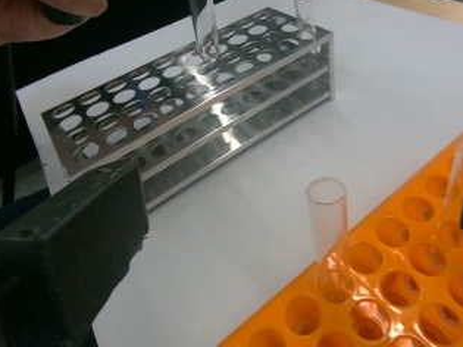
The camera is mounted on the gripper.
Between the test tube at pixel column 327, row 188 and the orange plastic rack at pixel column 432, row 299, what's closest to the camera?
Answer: That's the test tube.
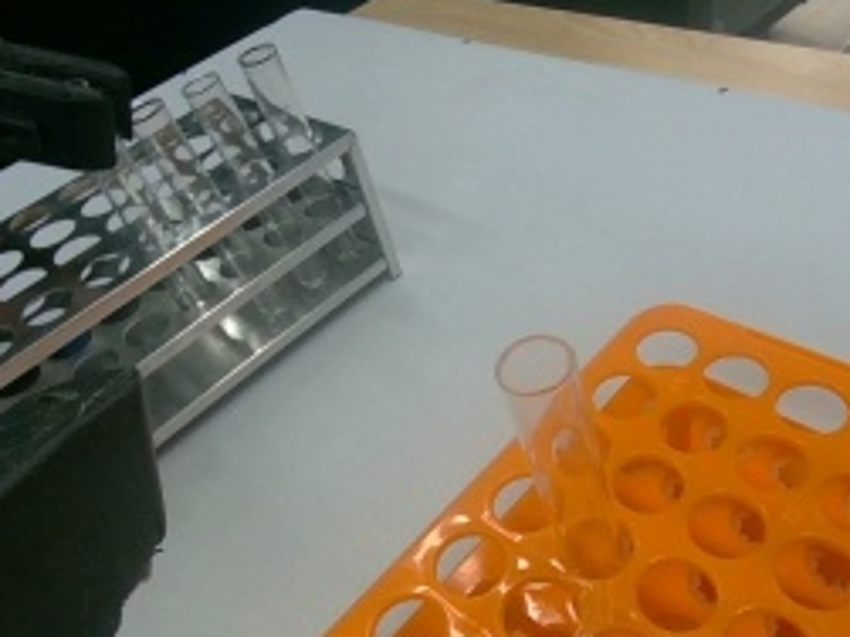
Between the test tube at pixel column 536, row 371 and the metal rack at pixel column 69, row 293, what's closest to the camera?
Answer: That's the test tube.
